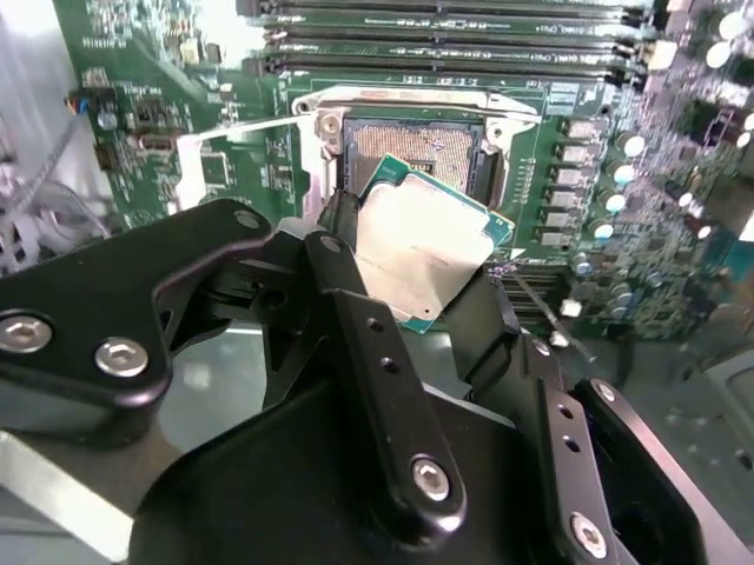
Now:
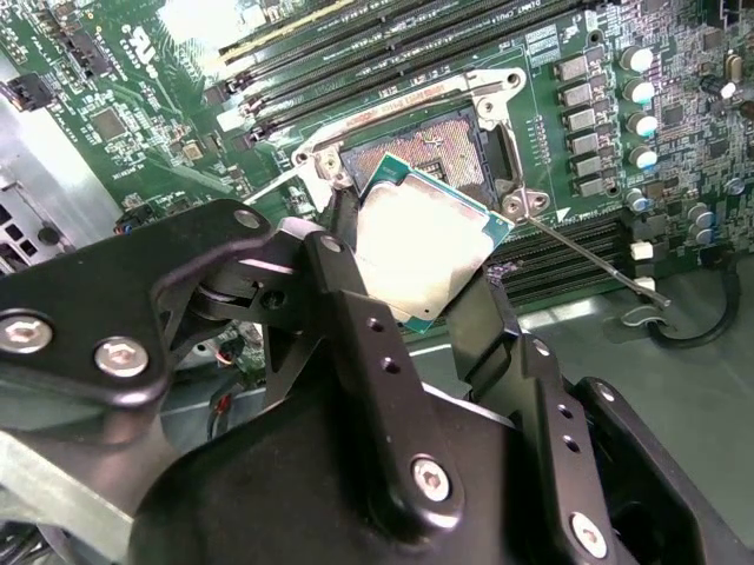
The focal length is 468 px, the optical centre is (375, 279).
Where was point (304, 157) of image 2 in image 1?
[305, 108]
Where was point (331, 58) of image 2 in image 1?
[373, 23]
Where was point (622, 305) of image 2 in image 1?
hidden
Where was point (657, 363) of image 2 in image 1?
hidden
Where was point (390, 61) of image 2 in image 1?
[427, 52]
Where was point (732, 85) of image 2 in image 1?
[689, 196]
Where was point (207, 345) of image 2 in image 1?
hidden
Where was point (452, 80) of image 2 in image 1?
[475, 95]
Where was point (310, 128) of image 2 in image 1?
[323, 82]
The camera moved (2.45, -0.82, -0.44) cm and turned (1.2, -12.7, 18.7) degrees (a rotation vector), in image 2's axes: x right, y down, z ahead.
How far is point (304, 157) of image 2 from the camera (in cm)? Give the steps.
Match in image 1: (305, 108)
Lens distortion: small
Without the rotation = (305, 108) rotated by (-1.2, 12.7, -18.7) degrees = (359, 136)
Disparity in x = 359 - 304 = 55 px
Pixels from centre = 359 - 375 = -16 px
Depth = (focal length * move right - pixels from centre * move ahead) / disparity = (468 * 2.45 - (-16) * (-0.44)) / 55 = (1146.6 - 7.04) / 55 = 1139.56 / 55 = 20.7 cm
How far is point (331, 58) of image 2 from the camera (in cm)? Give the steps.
Match in image 1: (373, 23)
Lens distortion: small
Without the rotation = (373, 23) rotated by (-1.2, 12.7, -18.7) degrees = (395, 32)
Disparity in x = 395 - 331 = 64 px
Pixels from centre = 395 - 375 = 20 px
Depth = (focal length * move right - pixels from centre * move ahead) / disparity = (468 * 2.45 - 20 * (-0.44)) / 64 = (1146.6 - (-8.8)) / 64 = 1155.4 / 64 = 18.1 cm
